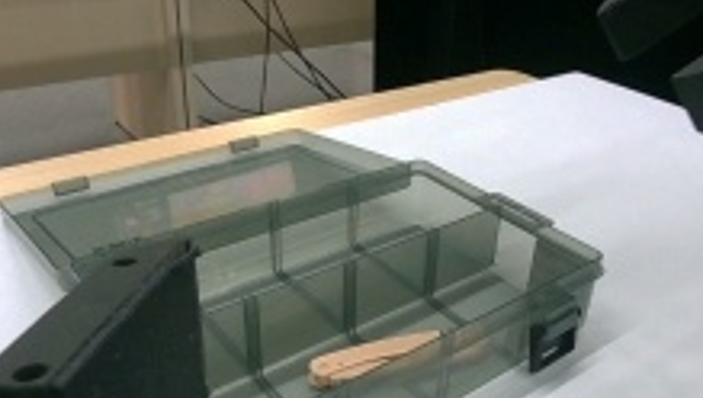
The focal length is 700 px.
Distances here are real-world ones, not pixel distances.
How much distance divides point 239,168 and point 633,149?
312 millimetres

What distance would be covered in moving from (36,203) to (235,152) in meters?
0.129

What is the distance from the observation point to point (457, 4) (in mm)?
1279

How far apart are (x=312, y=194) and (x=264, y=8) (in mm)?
1209

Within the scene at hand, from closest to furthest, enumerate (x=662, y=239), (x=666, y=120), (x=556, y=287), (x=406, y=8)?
(x=556, y=287) → (x=662, y=239) → (x=666, y=120) → (x=406, y=8)

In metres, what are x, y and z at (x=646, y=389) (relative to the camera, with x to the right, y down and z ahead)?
(0.127, 0.082, 0.288)

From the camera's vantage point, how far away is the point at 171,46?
1.441 m

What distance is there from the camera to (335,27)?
1581 millimetres

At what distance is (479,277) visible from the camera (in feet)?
1.181

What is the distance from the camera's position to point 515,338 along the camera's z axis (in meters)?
0.284

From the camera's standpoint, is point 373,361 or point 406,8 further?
point 406,8

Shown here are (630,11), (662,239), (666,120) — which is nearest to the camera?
(630,11)

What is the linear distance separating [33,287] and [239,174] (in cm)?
14.6

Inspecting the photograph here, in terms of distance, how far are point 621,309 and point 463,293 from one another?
80 millimetres

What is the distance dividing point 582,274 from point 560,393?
0.052 metres

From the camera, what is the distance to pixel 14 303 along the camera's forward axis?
33.6 centimetres

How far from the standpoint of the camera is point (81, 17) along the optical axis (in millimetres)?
1358

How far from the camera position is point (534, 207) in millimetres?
445

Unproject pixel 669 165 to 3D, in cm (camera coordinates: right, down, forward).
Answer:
(24.4, -2.6, 51.6)

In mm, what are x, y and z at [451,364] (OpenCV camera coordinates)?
(38, 63, 263)

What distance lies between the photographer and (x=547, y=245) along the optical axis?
0.329m

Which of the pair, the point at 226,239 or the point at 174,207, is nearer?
the point at 226,239

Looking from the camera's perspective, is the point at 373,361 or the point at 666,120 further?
the point at 666,120
